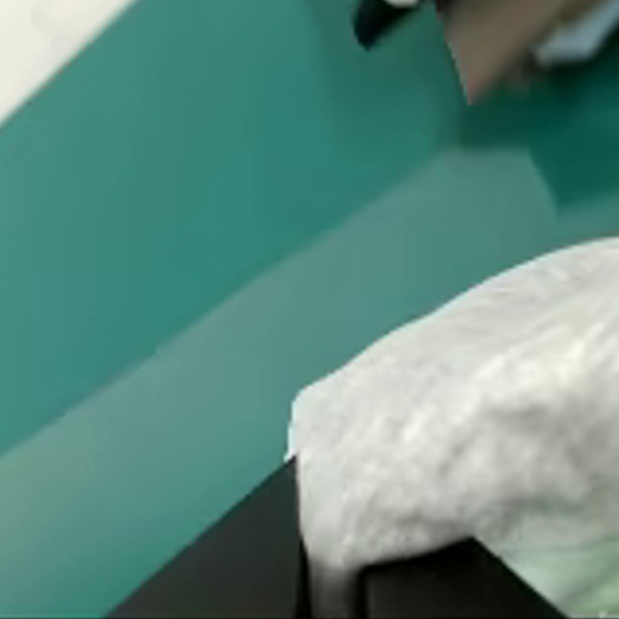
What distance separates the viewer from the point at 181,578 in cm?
11.1

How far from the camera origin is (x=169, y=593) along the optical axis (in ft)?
0.351

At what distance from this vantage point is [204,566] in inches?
4.52

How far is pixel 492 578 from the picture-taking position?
11.1 cm

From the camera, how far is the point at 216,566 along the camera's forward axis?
0.115 m

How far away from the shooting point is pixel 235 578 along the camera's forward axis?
4.39 inches
